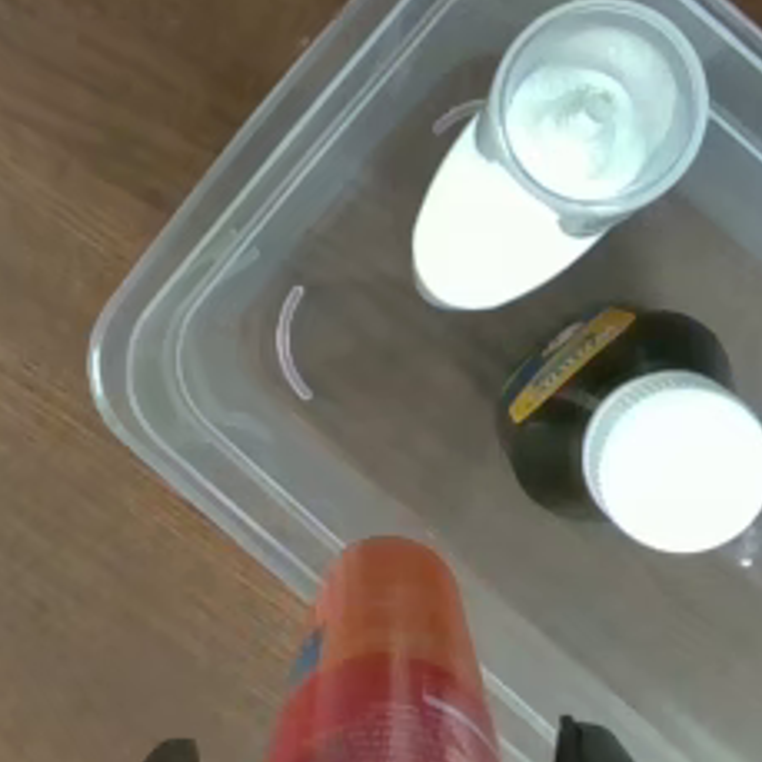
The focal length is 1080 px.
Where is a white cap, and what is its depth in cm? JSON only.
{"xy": [680, 444], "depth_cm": 18.3}
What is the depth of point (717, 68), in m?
0.200
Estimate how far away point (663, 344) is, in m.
0.224
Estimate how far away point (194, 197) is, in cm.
20.3
